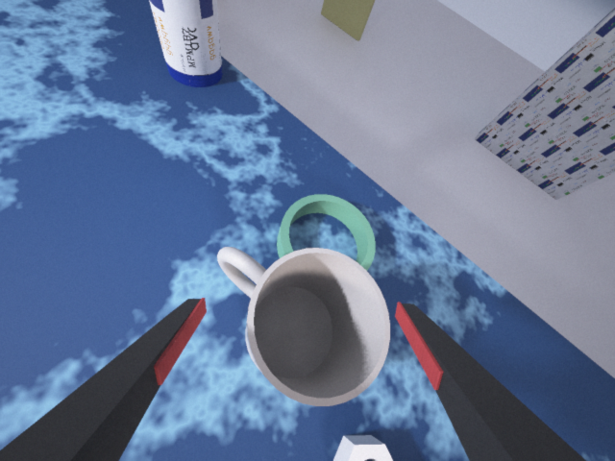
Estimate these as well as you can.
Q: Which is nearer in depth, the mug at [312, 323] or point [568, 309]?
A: the mug at [312, 323]
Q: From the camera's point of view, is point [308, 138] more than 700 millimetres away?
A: no
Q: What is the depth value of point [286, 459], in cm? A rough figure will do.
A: 16 centimetres
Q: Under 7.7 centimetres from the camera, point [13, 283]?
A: no
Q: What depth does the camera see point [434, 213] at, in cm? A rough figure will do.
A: 147 centimetres
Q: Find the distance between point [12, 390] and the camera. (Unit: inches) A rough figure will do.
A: 6 inches
